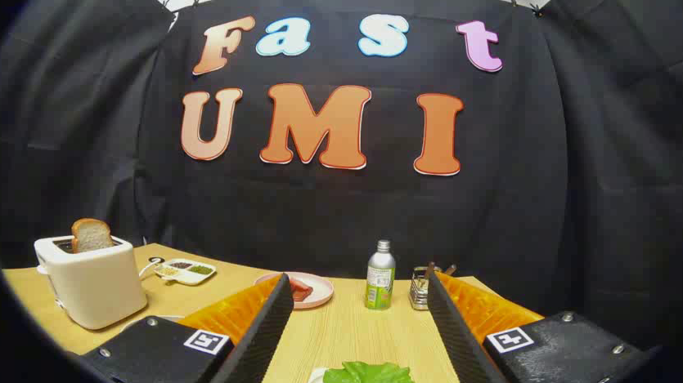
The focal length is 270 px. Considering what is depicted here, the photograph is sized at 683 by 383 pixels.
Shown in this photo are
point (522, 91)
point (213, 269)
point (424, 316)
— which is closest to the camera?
point (424, 316)

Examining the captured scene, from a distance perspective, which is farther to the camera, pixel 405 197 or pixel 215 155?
pixel 215 155

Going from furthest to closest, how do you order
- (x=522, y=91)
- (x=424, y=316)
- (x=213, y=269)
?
(x=522, y=91), (x=213, y=269), (x=424, y=316)

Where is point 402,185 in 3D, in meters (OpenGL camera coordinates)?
(0.192, 0.019, -0.840)

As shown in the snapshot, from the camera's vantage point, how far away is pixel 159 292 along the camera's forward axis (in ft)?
1.58

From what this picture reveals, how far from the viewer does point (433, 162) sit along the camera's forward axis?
82.3cm

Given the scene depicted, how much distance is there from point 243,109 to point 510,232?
3.558 feet

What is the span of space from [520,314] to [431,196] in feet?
2.55

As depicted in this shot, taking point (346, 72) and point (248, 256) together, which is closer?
point (346, 72)

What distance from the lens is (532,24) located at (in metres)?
0.71

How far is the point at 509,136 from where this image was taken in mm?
776

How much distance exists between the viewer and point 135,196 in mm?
965

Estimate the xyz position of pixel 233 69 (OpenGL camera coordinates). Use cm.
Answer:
(-45.2, 55.1, -92.1)

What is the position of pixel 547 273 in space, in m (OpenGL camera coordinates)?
(0.751, -0.382, -0.737)

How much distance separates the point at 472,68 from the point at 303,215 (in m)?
0.85

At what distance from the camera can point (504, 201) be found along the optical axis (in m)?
0.78

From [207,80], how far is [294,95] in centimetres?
44.1

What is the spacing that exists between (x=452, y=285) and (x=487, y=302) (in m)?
0.03

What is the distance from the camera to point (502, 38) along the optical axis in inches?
29.80

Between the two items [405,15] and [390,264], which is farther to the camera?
[405,15]

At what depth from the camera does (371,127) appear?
0.84 m

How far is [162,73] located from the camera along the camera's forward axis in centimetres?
95.1

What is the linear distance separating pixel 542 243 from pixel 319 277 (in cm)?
77.4
